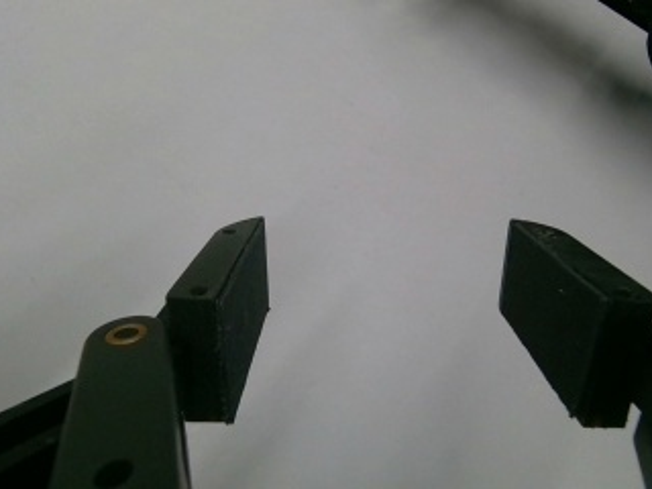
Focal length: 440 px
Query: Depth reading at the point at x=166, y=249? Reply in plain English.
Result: 18.2 cm.
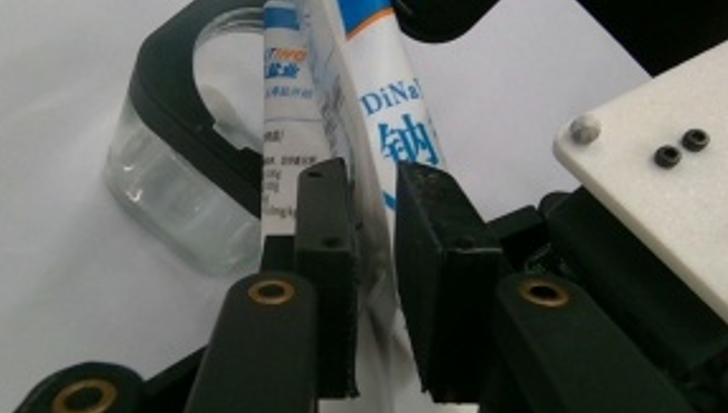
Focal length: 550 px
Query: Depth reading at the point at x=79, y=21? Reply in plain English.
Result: 23.2 cm.
